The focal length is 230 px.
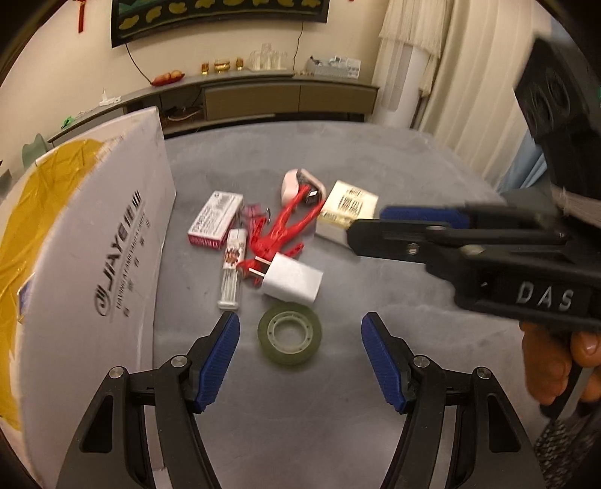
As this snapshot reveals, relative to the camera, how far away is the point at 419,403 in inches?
2.10

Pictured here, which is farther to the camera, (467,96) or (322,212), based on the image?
(467,96)

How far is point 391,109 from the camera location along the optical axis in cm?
137.8

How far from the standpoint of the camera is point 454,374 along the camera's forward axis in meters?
0.067

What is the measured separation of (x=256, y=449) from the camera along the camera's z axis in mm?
116

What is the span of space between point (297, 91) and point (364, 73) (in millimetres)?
736

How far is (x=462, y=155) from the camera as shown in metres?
1.300

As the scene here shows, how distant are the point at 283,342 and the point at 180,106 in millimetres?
1710

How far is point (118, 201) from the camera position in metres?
0.119

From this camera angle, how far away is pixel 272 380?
5.89 inches

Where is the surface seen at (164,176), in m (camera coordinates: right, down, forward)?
(-0.151, -0.087, 0.215)

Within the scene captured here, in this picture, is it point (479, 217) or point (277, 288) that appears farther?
point (277, 288)

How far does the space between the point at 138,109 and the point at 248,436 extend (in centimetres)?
173.5

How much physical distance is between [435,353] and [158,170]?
31.9 cm

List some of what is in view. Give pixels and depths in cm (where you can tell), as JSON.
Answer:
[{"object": "cream pack", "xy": [348, 209], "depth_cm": 23.1}, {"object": "pink clip", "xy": [252, 213], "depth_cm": 21.8}, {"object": "sideboard", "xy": [263, 81], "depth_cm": 106.0}, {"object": "box", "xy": [94, 263]}]

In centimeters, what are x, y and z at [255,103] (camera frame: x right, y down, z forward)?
(-26.2, -89.9, 113.9)

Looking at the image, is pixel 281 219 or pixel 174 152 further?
pixel 174 152

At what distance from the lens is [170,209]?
235 millimetres
